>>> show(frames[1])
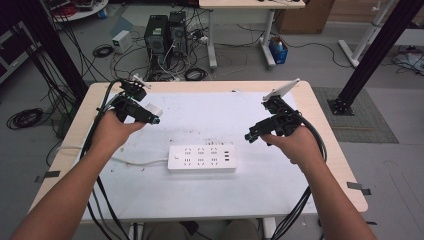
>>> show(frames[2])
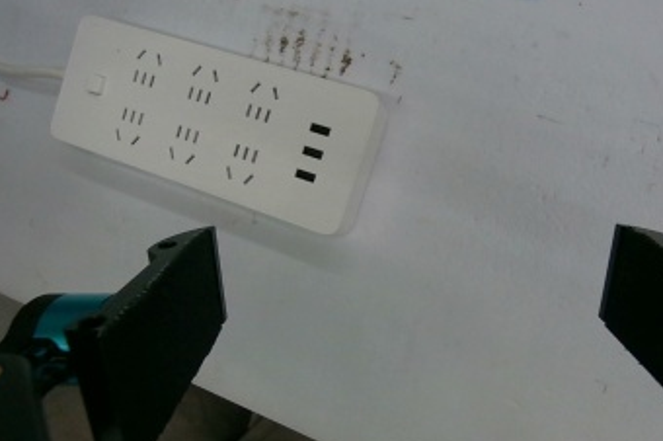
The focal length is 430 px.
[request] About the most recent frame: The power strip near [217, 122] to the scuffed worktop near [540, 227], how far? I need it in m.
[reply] 0.203
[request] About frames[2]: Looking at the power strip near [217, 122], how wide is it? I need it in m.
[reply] 0.086
